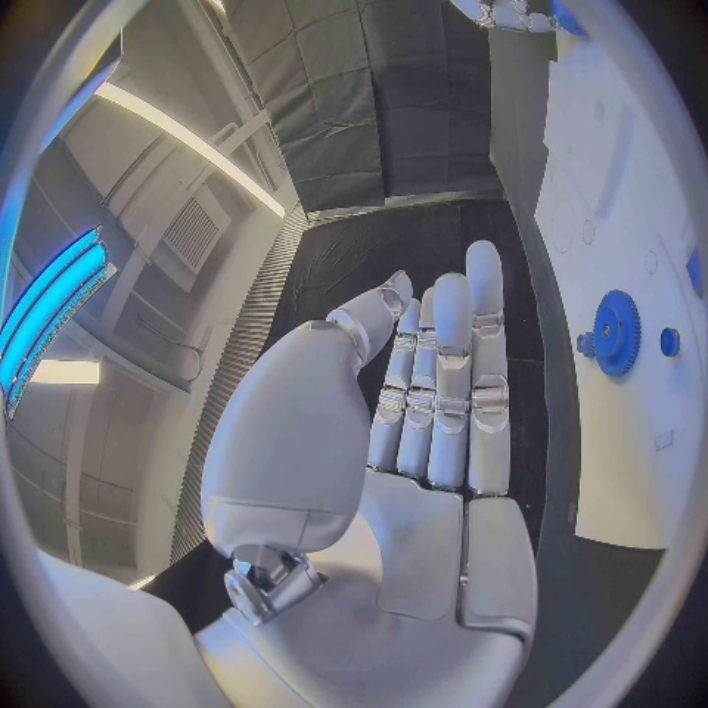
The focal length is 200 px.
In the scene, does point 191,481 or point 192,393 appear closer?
point 191,481

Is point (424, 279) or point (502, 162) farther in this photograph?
point (424, 279)

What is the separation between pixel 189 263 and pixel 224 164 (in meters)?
0.794

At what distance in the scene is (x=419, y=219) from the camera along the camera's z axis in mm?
1018

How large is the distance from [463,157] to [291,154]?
1074 mm

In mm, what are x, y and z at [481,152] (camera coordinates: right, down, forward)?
(676, -887, 755)

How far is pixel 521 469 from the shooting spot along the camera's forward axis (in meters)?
0.451

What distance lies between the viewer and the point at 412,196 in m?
1.122

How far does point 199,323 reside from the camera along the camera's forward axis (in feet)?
4.848

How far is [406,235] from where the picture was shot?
1005mm

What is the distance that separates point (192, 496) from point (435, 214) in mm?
2059

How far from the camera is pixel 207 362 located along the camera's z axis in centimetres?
131.9

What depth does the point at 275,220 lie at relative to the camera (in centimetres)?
184.1

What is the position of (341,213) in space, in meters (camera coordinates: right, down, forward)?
(-0.123, -0.855, 1.359)

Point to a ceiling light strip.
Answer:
(183, 140)

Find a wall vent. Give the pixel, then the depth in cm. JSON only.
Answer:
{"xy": [188, 232], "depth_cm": 129.8}

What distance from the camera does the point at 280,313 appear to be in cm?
116.8

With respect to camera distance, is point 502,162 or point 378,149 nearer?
point 502,162

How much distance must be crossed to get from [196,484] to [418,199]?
2.041m
